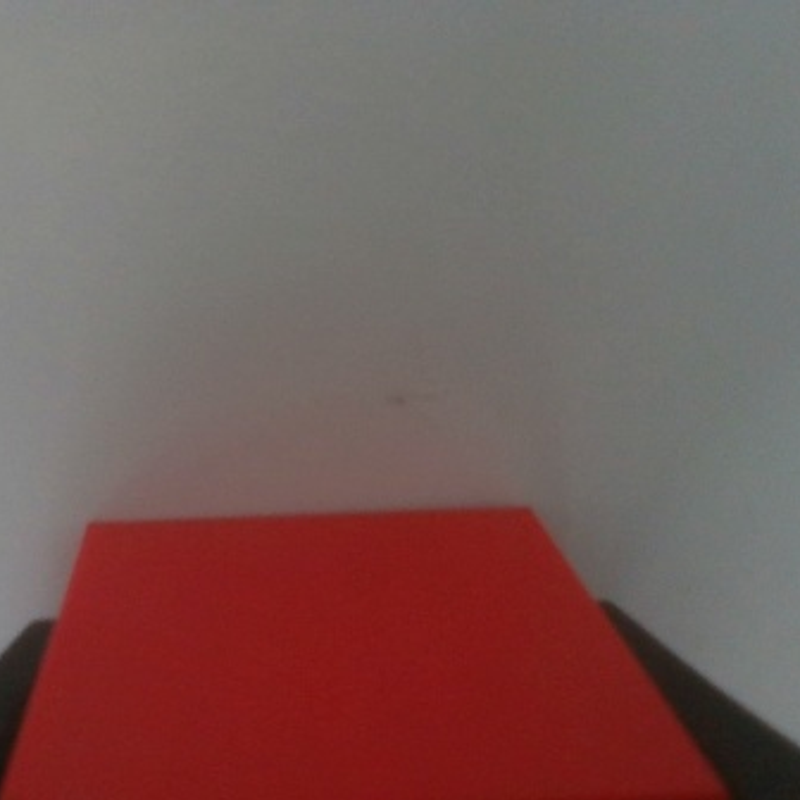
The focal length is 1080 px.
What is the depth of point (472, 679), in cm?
9.6
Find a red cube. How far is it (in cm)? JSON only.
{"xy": [339, 682], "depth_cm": 9.5}
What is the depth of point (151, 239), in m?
0.114
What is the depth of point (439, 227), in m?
0.116
